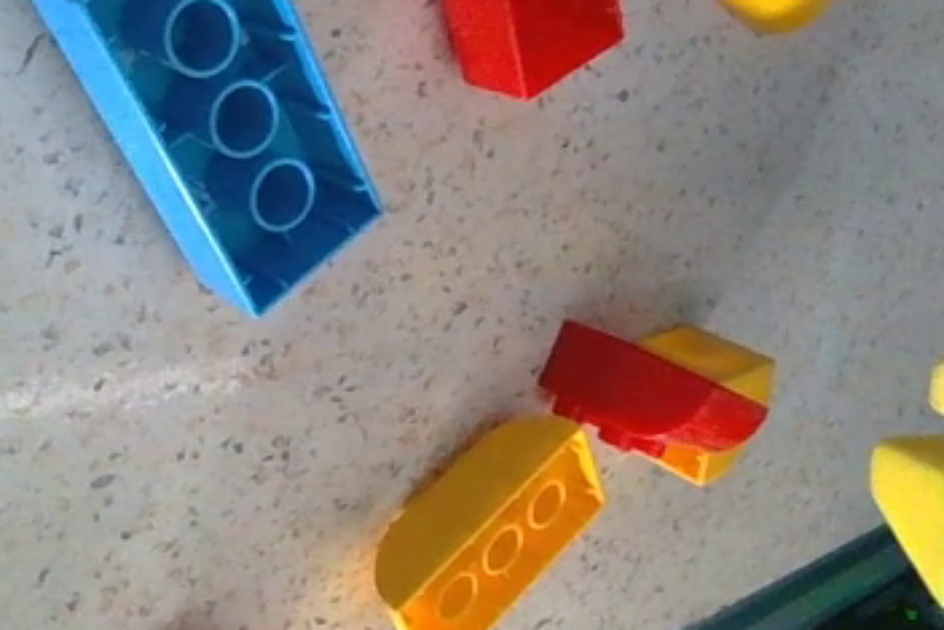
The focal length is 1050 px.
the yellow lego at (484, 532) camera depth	9.6 inches
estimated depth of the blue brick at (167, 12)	6.2 inches
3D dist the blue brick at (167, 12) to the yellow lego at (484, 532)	5.8 inches
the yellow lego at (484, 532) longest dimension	2.5 inches
